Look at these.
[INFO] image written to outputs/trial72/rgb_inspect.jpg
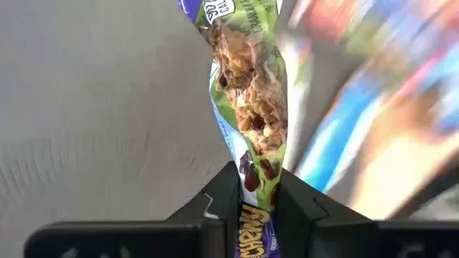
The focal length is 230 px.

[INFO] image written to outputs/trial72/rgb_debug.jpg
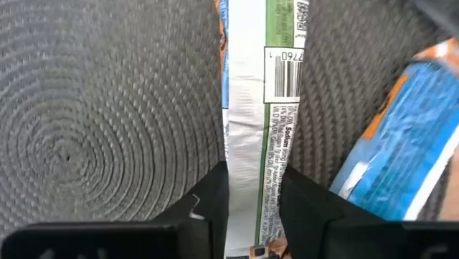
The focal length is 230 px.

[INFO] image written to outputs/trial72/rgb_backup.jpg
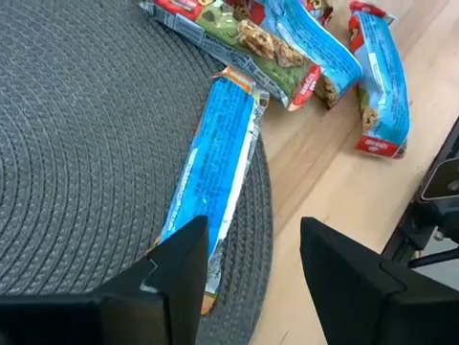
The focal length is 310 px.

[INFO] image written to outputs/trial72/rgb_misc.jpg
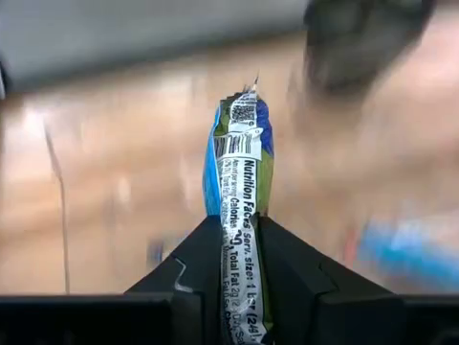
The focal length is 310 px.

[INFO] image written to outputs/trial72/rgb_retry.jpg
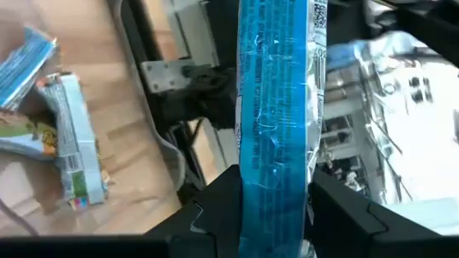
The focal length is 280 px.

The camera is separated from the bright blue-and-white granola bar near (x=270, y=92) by 0.095 meters.
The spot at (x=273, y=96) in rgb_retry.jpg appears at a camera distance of 0.095 meters.
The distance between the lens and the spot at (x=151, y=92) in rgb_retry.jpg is 0.447 meters.
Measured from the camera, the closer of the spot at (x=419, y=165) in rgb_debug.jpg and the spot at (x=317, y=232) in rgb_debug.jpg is the spot at (x=317, y=232) in rgb_debug.jpg.
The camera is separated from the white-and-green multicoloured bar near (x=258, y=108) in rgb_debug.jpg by 0.083 meters.
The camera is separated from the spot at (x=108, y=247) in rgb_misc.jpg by 0.291 meters.
